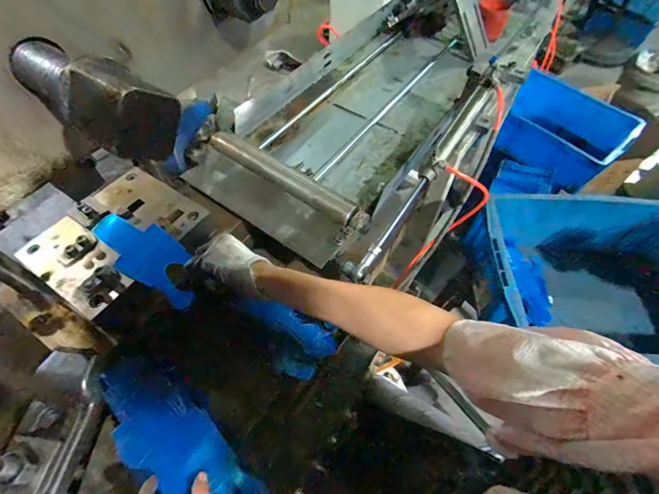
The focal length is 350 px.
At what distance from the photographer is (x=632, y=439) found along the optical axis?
0.20 metres

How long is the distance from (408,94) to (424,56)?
223mm

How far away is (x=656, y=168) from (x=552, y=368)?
211.7 cm

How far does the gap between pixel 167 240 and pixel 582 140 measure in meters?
2.05

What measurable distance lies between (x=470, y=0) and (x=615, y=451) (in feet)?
3.03

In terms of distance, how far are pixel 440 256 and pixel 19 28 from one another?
2.348ft

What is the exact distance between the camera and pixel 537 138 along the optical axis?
128.3cm

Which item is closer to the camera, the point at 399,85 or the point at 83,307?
the point at 83,307

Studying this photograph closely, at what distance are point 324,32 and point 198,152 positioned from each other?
5.499 ft

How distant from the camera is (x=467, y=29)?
2.681ft

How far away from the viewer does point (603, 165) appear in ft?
4.03

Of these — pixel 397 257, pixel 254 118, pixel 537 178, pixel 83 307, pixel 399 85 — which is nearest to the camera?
pixel 83 307

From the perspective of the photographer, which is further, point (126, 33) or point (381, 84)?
point (381, 84)

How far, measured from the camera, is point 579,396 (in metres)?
0.22

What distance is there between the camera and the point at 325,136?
0.70 metres

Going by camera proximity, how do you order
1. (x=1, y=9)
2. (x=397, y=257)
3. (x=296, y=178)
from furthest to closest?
1. (x=397, y=257)
2. (x=296, y=178)
3. (x=1, y=9)

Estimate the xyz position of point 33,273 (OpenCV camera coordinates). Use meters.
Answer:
(-0.382, 0.034, 0.447)

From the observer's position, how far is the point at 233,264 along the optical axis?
1.250 ft

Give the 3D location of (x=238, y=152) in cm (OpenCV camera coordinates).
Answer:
(-16.2, -16.7, 61.3)

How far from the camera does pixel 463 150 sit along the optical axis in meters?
0.69

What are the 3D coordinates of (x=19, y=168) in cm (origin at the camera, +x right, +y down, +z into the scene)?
(-16.5, -4.2, 18.4)

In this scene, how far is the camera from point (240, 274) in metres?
0.38

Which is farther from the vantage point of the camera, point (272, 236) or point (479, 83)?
point (479, 83)
